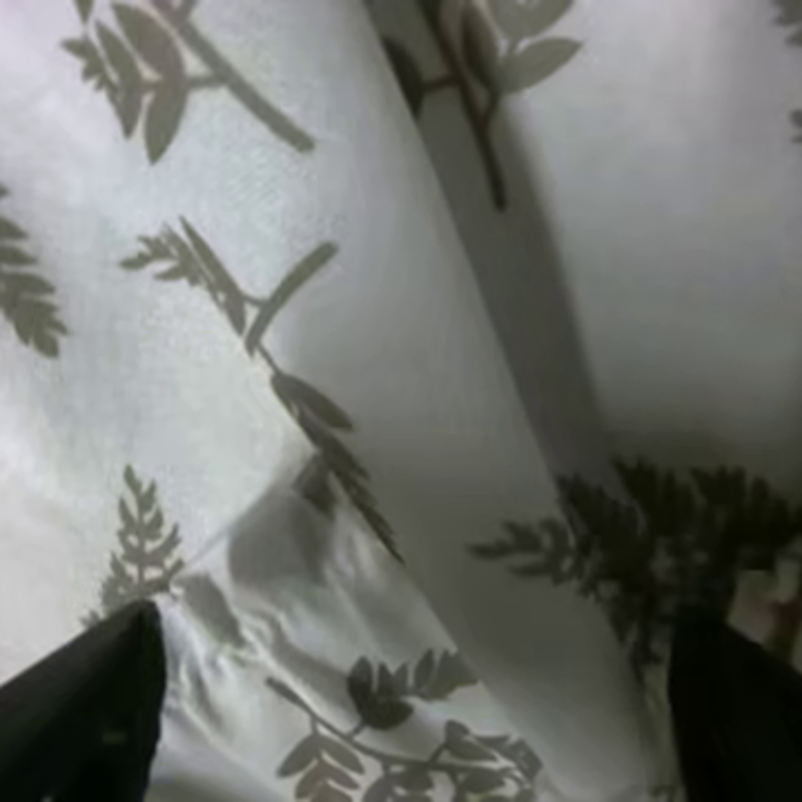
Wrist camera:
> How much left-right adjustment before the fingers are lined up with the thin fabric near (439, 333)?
0.3 centimeters right.
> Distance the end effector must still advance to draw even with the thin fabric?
1.4 centimeters.
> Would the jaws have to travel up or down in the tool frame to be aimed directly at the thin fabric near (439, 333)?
Up.
